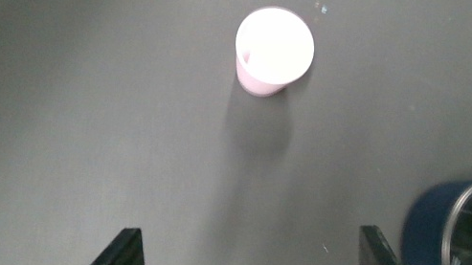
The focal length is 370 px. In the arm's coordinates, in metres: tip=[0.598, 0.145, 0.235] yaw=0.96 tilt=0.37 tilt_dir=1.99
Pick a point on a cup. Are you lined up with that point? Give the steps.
Cup: pixel (274, 44)
Spot straight below the gripper: (223, 221)
Offset right in the image: about 0.049 m
Offset up in the image: about 0.181 m
Image right, in the arm's axes = (cos(yaw), sin(yaw)) = (cos(0.96), sin(0.96)) = (0.574, 0.819)
Image up, in the arm's axes = (-sin(yaw), cos(yaw)) = (-0.819, 0.574)
Move = offset right * image right + offset up * image up = 0.049 * (0.574, 0.819) + 0.181 * (-0.819, 0.574) = (-0.120, 0.144) m
New position = tip + move = (0.598, 0.145) + (-0.120, 0.144) = (0.478, 0.289) m
Distance to move = sqrt((-0.120)^2 + 0.144^2) = 0.187 m
Lined up (within 0.02 m)? 0.187 >= 0.02, so no
